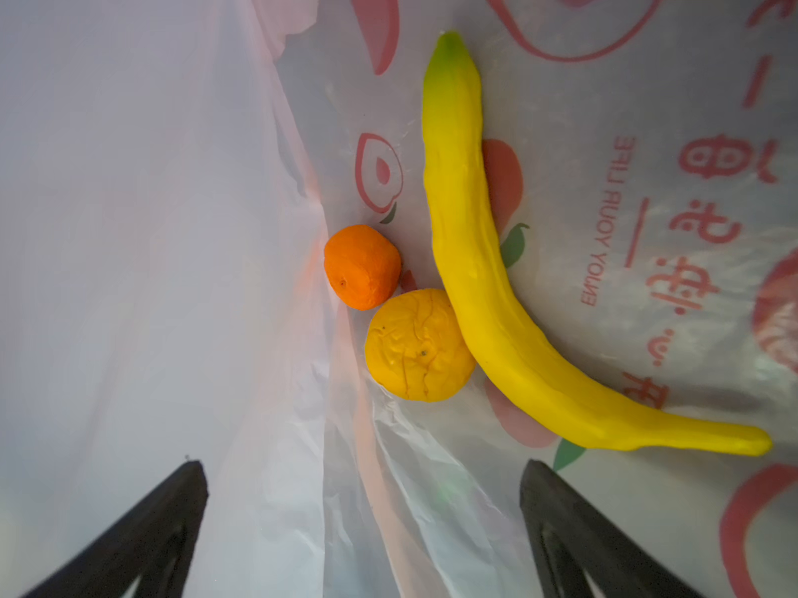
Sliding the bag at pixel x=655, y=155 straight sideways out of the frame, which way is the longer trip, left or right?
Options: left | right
left
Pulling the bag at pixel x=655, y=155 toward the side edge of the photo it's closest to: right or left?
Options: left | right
right
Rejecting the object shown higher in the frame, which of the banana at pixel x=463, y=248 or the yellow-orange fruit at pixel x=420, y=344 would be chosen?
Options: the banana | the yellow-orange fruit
the yellow-orange fruit
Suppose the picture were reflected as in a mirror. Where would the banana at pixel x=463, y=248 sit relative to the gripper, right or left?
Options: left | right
left
